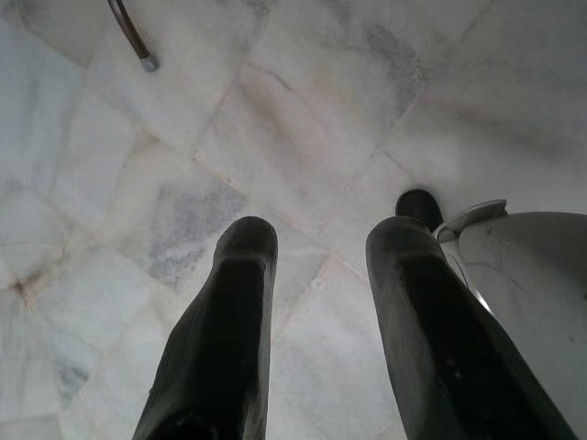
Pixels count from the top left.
* **point [190, 211] depth estimate:** 67.2 cm
* **point [161, 103] camera depth:** 65.7 cm
* **dist point [65, 49] to point [29, 149]:** 20.9 cm
* **point [29, 149] range from camera:** 74.4 cm
* **3D dist point [161, 103] to point [190, 211]:** 19.4 cm
* **deeper object, point [65, 49] vs point [500, 125]:** Point [65, 49]
